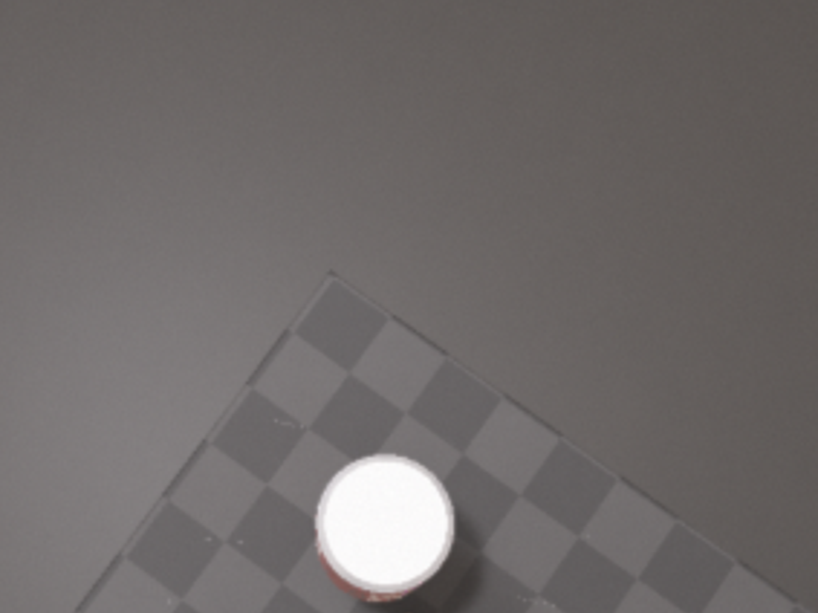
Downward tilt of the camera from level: 77°
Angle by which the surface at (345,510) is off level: 1°
